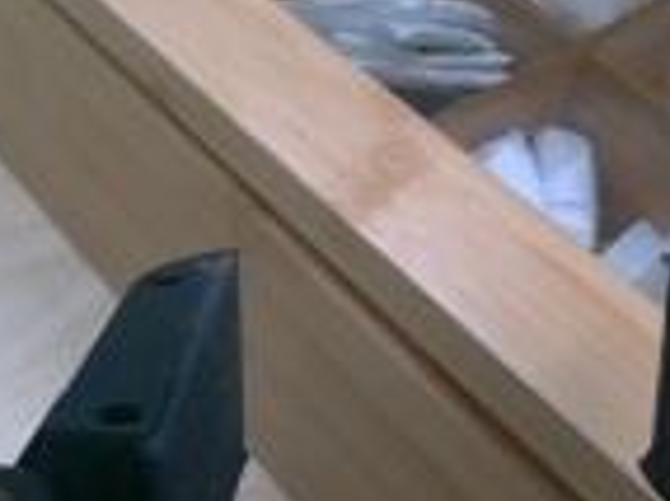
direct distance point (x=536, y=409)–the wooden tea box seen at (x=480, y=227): 3 cm
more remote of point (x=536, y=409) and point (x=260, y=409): Point (x=260, y=409)
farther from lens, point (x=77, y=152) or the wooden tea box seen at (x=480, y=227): Point (x=77, y=152)
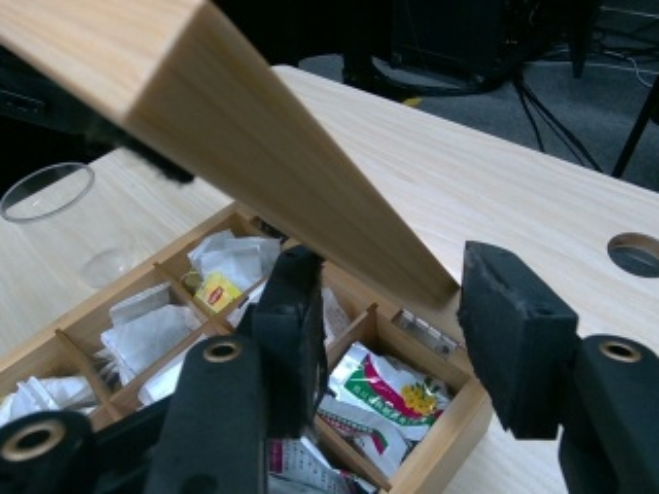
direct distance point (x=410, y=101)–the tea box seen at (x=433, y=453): 173 cm
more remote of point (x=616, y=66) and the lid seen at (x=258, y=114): Point (x=616, y=66)
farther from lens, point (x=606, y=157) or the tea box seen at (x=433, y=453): Point (x=606, y=157)
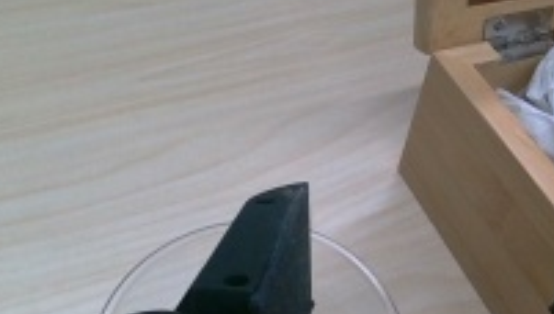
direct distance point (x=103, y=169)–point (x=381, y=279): 14 cm
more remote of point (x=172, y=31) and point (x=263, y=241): Point (x=172, y=31)
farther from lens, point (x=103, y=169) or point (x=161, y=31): Point (x=161, y=31)
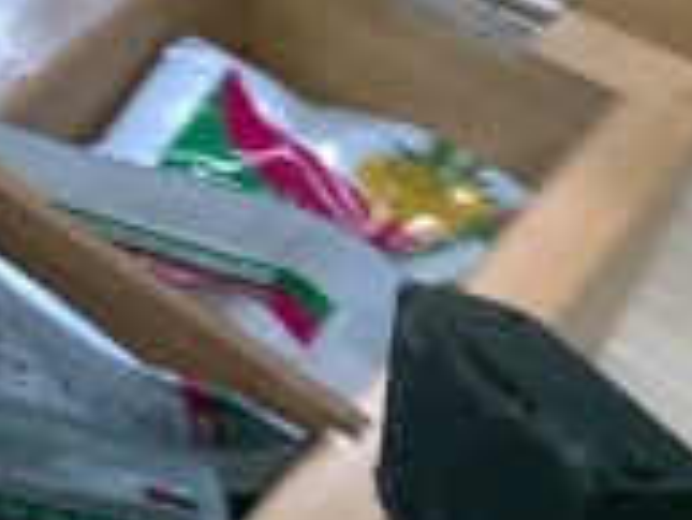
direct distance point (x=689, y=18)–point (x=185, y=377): 9 cm
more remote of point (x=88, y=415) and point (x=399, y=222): Point (x=399, y=222)
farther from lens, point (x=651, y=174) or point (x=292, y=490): Point (x=651, y=174)
